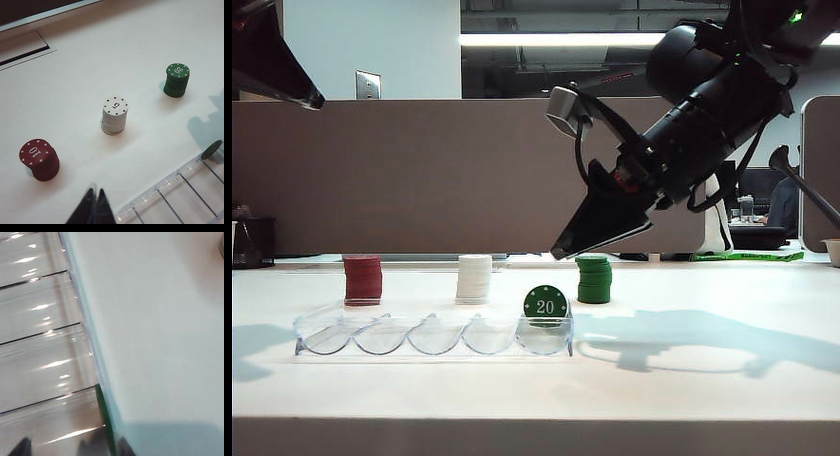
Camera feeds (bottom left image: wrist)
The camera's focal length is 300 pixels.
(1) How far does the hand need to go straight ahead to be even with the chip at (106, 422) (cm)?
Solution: 4.2 centimeters.
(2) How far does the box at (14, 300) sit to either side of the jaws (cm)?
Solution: 5.5 centimeters to the left.
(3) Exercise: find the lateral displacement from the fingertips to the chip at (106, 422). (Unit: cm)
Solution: 1.0 centimeters to the right.
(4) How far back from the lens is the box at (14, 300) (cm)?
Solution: 21.0 centimeters.
